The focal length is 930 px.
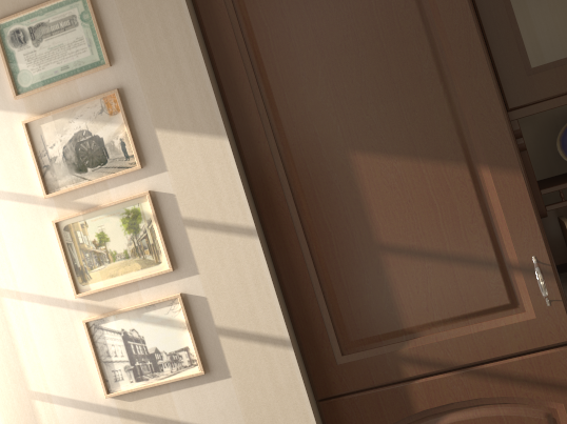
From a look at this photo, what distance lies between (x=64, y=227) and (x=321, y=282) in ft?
2.10

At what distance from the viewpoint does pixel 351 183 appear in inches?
84.6

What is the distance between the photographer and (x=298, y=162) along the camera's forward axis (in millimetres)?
2171

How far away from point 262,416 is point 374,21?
3.12 feet

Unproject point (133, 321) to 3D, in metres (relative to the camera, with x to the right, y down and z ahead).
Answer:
(-0.36, 0.26, 2.27)

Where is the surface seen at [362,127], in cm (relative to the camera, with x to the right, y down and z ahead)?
(18, -19, 213)

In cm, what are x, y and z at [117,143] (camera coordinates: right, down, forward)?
(-40, -16, 222)

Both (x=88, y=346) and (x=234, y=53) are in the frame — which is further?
(x=88, y=346)

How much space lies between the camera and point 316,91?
84.1 inches

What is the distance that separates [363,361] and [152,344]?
19.8 inches

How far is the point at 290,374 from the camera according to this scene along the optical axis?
86.7 inches

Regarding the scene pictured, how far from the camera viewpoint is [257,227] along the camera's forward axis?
86.1 inches

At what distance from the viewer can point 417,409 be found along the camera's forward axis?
2.18 m

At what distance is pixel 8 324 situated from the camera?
7.70 ft

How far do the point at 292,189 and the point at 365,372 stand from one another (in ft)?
1.49

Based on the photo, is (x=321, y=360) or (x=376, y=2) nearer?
(x=376, y=2)

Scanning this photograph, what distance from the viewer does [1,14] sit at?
2240mm

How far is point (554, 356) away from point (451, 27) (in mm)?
753

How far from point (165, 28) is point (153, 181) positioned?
362 mm

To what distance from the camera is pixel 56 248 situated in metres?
2.29

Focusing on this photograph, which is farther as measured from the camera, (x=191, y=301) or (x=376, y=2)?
(x=191, y=301)
